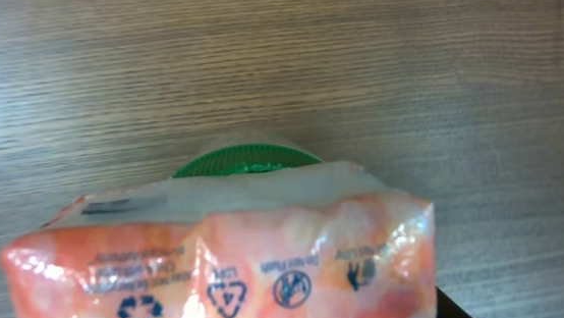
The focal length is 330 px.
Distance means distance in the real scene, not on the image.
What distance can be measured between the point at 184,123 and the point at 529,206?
0.792ft

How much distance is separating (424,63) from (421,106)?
0.03m

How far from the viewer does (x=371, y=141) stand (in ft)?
0.71

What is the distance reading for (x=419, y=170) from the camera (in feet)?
0.73

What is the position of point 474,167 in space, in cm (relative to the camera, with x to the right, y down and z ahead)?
(13.0, 0.6, 22.8)

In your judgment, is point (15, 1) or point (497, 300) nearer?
point (15, 1)

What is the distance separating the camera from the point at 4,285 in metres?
0.19

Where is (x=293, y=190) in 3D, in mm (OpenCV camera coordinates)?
(2, 6, 68)

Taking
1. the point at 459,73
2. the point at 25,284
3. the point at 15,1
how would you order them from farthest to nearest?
1. the point at 459,73
2. the point at 15,1
3. the point at 25,284

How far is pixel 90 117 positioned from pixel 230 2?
4.26 inches

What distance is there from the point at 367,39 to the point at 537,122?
0.13 m

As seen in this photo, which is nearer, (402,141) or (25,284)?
(25,284)

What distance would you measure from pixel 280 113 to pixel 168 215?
0.500 ft

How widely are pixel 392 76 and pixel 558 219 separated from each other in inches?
6.26

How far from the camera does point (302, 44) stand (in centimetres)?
20.6

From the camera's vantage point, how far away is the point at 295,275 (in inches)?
2.23

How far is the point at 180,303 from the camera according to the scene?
0.06 meters

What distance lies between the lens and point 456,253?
0.23m

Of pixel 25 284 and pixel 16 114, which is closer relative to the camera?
pixel 25 284

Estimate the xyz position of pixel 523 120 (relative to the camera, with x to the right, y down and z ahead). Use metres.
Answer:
(0.166, -0.026, 0.232)

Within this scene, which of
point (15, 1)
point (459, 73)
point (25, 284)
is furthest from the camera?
point (459, 73)

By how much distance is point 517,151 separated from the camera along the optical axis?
23.2cm

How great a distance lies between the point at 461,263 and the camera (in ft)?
0.76
